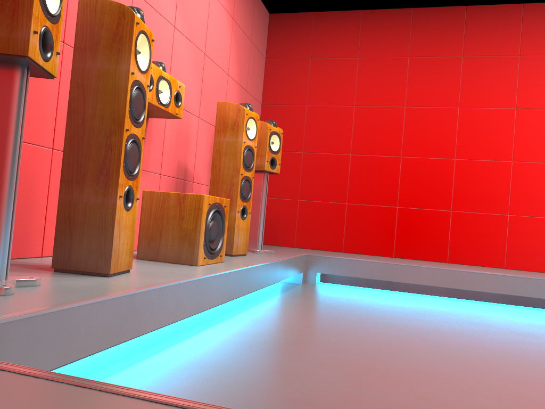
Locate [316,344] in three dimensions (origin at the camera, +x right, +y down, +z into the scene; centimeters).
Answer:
(19, 60, 201)

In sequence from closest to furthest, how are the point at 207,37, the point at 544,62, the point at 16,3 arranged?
the point at 16,3 → the point at 207,37 → the point at 544,62

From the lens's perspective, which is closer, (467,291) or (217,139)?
(217,139)

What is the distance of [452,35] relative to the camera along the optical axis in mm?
4606

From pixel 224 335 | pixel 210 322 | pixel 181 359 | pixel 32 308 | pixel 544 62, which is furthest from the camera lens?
pixel 544 62

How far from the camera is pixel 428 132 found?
4.61m

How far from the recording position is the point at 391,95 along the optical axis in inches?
186

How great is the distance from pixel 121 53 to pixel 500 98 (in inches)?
151

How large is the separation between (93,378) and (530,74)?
4.53 m

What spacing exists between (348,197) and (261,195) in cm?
136

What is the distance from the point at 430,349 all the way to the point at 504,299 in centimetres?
207

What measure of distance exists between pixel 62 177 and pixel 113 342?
0.70 metres

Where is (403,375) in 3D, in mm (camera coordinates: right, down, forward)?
(464, 607, 1675)

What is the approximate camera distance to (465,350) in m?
2.13

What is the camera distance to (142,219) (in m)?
2.45

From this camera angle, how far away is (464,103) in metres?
4.54

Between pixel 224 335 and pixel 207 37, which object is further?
pixel 207 37

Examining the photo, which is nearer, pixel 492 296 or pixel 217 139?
pixel 217 139

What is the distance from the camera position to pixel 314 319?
253cm

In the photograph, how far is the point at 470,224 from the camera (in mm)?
4463

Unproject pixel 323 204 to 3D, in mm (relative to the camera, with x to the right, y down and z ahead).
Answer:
(523, 3, 4855)

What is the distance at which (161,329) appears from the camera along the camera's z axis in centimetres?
204

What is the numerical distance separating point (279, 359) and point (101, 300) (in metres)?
0.73
